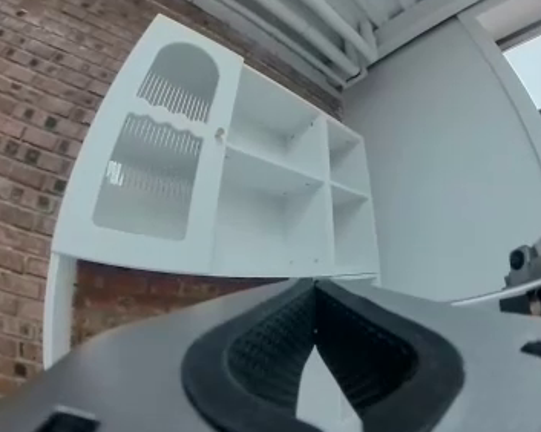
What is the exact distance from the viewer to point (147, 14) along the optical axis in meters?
0.780

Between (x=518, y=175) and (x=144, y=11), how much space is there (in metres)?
1.863

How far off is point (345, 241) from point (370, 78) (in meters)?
1.265

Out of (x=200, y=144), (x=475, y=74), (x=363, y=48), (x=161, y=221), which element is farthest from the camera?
(x=363, y=48)

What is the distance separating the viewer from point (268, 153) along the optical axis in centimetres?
98.7

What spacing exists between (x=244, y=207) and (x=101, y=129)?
538 millimetres

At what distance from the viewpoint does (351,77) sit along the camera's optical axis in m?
1.338

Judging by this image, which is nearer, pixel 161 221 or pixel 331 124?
pixel 161 221

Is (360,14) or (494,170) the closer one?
(494,170)

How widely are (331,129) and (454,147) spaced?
2.161 feet

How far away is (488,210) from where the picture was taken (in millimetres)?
760

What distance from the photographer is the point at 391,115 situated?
1.234 m

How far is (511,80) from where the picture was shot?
2.070 ft

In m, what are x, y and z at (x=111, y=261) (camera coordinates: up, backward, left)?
(-0.089, -0.399, 0.289)

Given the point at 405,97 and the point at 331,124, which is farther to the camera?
the point at 405,97

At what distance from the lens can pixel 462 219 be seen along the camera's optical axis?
858 millimetres

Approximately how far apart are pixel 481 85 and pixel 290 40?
3.712ft

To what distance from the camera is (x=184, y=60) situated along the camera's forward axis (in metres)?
0.544

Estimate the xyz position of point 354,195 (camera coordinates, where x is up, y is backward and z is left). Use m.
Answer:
(0.081, -0.931, -0.354)

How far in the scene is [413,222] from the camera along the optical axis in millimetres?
1064

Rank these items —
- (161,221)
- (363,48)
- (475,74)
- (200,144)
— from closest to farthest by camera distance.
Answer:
(200,144) → (161,221) → (475,74) → (363,48)

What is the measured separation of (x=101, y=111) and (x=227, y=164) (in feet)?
1.223

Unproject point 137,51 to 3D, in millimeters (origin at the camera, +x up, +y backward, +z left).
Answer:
(383, -458, 349)
